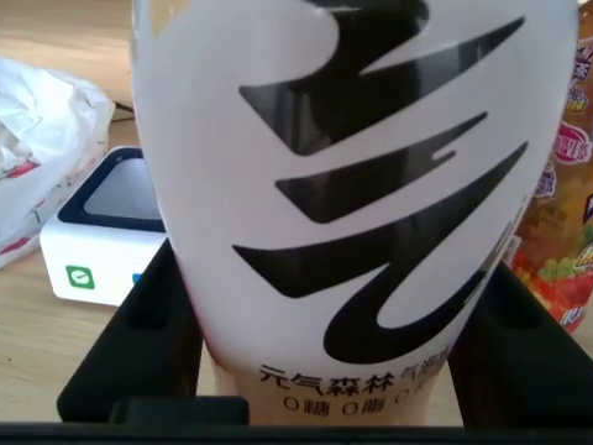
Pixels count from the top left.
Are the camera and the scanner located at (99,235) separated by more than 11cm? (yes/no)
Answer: Yes
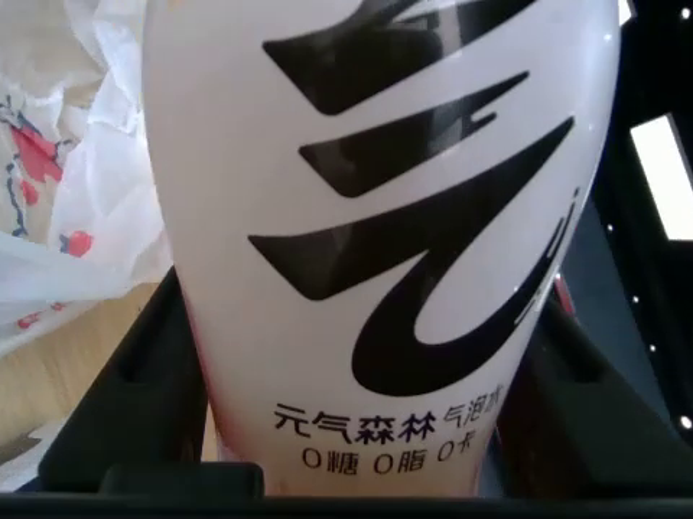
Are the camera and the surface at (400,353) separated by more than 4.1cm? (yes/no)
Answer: Yes
